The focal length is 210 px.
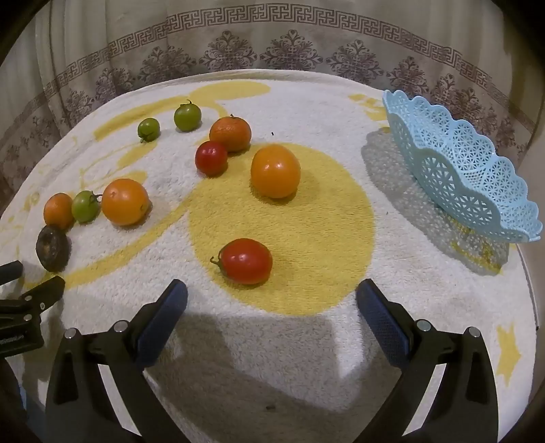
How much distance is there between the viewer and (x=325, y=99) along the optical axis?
10.51 inches

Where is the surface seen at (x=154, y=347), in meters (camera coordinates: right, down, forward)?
(-0.047, 0.051, 0.065)

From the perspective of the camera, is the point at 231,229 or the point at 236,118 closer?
the point at 231,229

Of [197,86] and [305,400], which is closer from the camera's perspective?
[305,400]

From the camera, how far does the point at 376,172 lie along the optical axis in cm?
16.7

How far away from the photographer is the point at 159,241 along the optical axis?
0.131 metres

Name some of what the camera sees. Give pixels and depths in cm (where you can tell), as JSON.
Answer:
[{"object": "glossy red tomato", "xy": [246, 261], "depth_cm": 10.0}, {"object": "pale blue plastic basket", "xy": [453, 160]}]

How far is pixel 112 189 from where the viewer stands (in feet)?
0.409

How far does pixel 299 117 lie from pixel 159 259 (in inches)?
8.54

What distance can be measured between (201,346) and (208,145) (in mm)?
146

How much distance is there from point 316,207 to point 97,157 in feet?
0.925

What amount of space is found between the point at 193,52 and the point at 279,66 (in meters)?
0.217

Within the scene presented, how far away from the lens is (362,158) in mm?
180

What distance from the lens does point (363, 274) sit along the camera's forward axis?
0.114m

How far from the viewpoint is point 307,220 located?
14.0 centimetres

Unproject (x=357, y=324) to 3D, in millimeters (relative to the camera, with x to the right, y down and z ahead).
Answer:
(47, 55, 97)

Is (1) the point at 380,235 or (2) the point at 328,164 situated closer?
(1) the point at 380,235

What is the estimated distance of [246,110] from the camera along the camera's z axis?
0.247 meters
